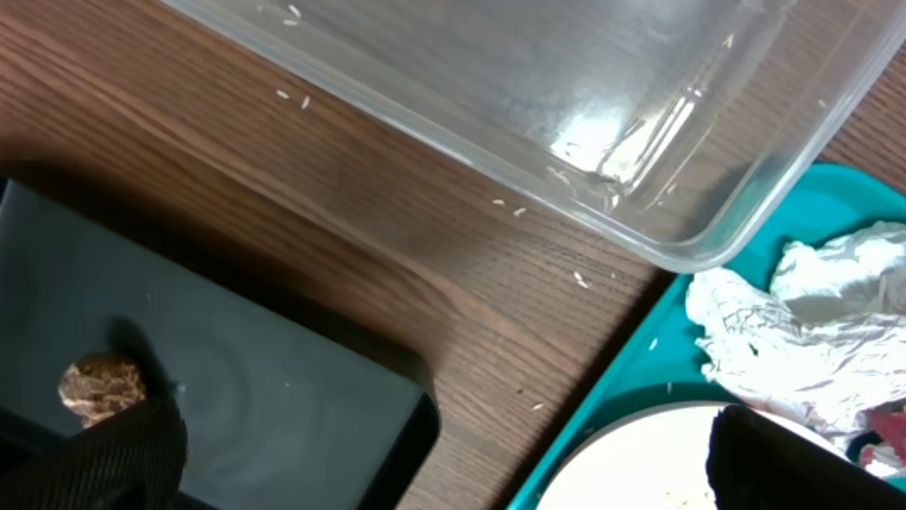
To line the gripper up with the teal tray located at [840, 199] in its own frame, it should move 19.0 cm right and 2.9 cm down.
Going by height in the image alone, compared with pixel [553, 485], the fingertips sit higher.
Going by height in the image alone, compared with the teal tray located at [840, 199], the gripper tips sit lower.
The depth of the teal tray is 26.3 cm.
